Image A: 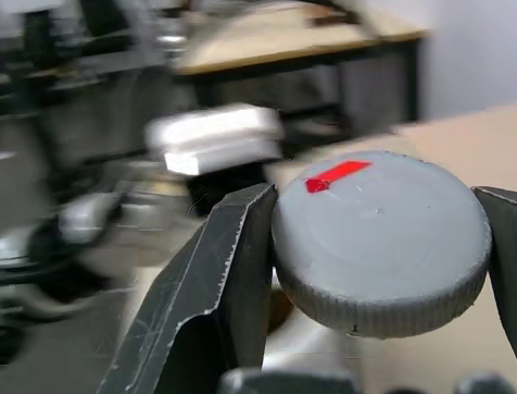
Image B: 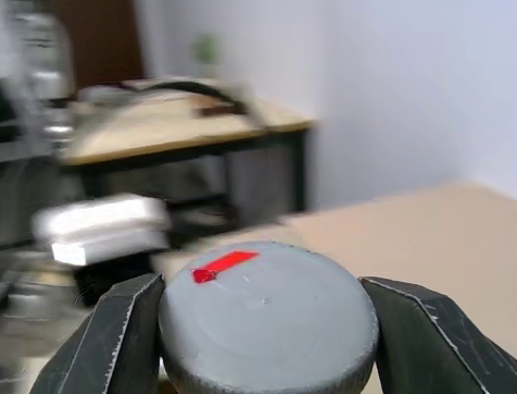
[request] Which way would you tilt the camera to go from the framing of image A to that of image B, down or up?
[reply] up
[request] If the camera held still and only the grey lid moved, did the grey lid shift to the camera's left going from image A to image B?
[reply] yes
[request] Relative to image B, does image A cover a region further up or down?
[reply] down
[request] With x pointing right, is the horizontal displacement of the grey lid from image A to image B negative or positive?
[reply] negative
